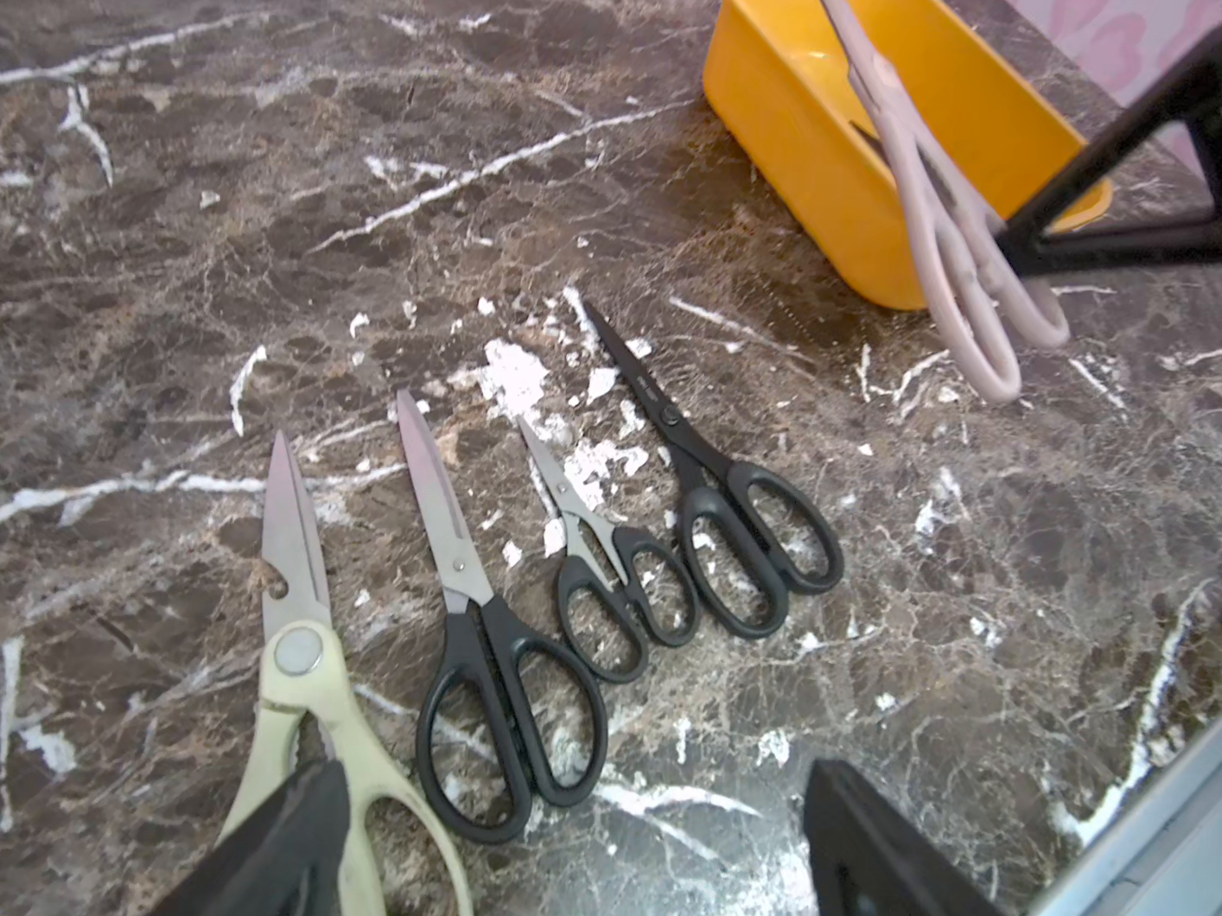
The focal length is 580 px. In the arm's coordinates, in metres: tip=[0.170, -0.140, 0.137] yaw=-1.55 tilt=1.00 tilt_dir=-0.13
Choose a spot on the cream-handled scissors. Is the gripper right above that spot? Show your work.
Cream-handled scissors: at (302, 680)
Spot straight below the gripper: (497, 798)
Gap right in the image ≈ -0.068 m
Gap up in the image ≈ 0.033 m
Image right, in the arm's axes = (cos(yaw), sin(yaw)) = (cos(-1.55), sin(-1.55)) = (0.021, -1.000)
Image up, in the arm's axes = (-sin(yaw), cos(yaw)) = (1.000, 0.021)
Move = gap right · image right + gap up · image up = -0.068 · (0.021, -1.000) + 0.033 · (1.000, 0.021) = (0.032, 0.069) m
New position = tip + move = (0.170, -0.140) + (0.032, 0.069) = (0.202, -0.071) m
Distance to move = √(0.032² + 0.069²) = 0.076 m
Lined up (within 0.02 m)? 0.076 ≥ 0.02, so no
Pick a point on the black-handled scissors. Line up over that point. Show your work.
Black-handled scissors: at (711, 503)
Spot straight below the gripper: (497, 798)
Gap right in the image ≈ 0.086 m
Gap up in the image ≈ 0.107 m
Image right, in the arm's axes = (cos(yaw), sin(yaw)) = (cos(-1.55), sin(-1.55)) = (0.021, -1.000)
Image up, in the arm's axes = (-sin(yaw), cos(yaw)) = (1.000, 0.021)
Move = gap right · image right + gap up · image up = 0.086 · (0.021, -1.000) + 0.107 · (1.000, 0.021) = (0.109, -0.084) m
New position = tip + move = (0.170, -0.140) + (0.109, -0.084) = (0.279, -0.224) m
Distance to move = √(0.109² + (-0.084)²) = 0.138 m
Lined up before moving (within 0.02 m)? 0.138 ≥ 0.02, so no
